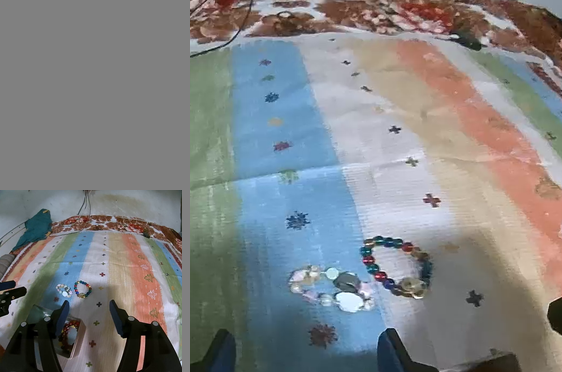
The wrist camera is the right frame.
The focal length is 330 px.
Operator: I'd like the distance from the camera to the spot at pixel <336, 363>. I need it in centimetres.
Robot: Depth: 22 cm.
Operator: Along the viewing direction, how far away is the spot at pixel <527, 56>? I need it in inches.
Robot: It's about 33 in away.
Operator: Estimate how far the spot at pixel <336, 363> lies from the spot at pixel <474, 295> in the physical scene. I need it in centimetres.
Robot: The distance is about 14 cm.
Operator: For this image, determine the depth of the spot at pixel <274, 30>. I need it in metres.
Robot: Maybe 0.65 m.
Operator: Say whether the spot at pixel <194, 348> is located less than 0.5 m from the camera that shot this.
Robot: Yes
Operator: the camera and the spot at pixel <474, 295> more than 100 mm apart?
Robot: Yes
